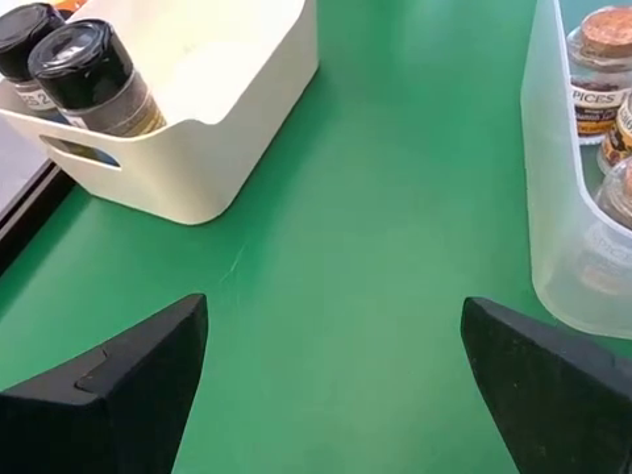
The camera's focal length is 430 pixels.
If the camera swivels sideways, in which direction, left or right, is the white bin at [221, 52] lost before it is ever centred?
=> right
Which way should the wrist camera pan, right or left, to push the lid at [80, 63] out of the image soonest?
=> right
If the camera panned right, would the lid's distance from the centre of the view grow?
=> yes
